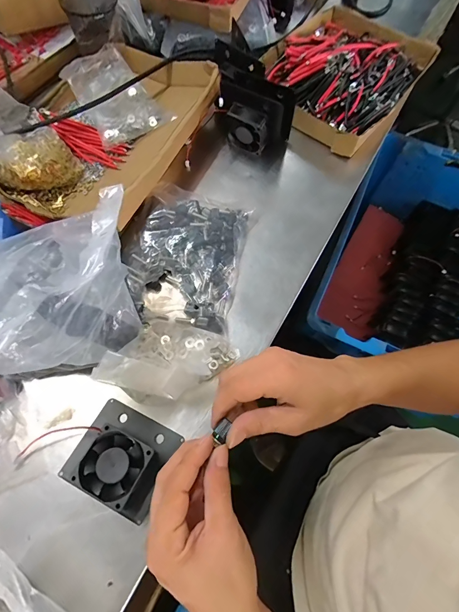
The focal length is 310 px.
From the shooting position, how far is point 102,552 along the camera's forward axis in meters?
0.324

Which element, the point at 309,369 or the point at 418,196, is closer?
the point at 309,369

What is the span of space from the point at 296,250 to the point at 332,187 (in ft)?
0.447

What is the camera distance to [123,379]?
0.308m

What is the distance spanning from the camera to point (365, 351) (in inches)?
22.29

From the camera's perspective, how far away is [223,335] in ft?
1.247

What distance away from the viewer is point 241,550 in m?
0.225

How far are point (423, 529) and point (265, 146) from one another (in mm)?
513

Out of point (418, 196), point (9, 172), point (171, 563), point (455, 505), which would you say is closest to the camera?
point (171, 563)

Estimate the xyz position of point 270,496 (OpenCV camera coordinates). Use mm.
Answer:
(76, 355, 580)

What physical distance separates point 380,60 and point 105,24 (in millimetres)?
477

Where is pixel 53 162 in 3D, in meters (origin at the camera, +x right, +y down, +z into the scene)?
(-0.239, -0.195, 0.423)

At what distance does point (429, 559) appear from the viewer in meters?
0.267

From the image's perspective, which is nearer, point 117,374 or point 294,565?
point 117,374

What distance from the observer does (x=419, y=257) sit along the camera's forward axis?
773mm

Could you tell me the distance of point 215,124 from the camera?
0.566 m

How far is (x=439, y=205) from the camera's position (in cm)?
84.9

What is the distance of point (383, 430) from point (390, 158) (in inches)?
27.44

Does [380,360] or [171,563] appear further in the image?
[380,360]

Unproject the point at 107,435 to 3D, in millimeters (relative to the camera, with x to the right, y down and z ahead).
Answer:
(-125, 133, 319)

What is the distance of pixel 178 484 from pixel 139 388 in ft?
0.377

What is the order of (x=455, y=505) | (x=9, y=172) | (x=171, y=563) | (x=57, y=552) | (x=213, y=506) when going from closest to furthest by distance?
1. (x=171, y=563)
2. (x=213, y=506)
3. (x=455, y=505)
4. (x=57, y=552)
5. (x=9, y=172)

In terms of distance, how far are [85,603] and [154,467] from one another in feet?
0.422
